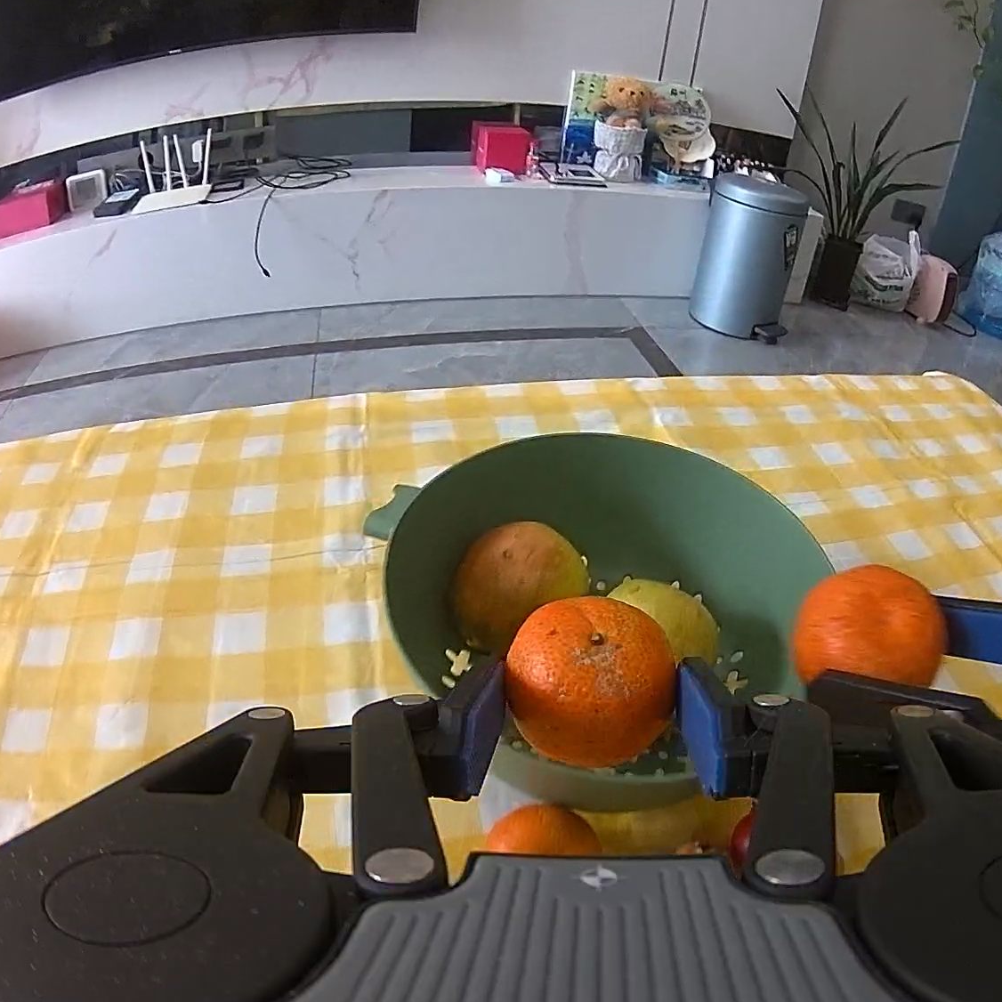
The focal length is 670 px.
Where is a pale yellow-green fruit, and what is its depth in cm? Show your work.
Pixel: (690, 629)
Opposite edges: (634, 578), (716, 657)
Apparent size = sqrt((716 - 634)^2 + (657 - 578)^2) = 114 px
Physical size: about 5.1 cm
Depth = focal length * physical size / apparent size = 670 * 5.1 / 114 = 30.0 cm
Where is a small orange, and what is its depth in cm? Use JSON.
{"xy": [592, 661], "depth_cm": 13.9}
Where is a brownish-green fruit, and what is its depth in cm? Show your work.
Pixel: (528, 565)
Opposite edges: (456, 621), (566, 540)
Apparent size = sqrt((566 - 456)^2 + (621 - 540)^2) = 137 px
Physical size: about 6.4 cm
Depth = focal length * physical size / apparent size = 670 * 6.4 / 137 = 31.3 cm
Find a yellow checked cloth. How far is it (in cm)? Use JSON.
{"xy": [87, 597], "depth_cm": 30.2}
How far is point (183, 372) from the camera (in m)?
1.231
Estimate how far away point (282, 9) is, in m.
1.097
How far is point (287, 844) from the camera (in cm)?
6.0
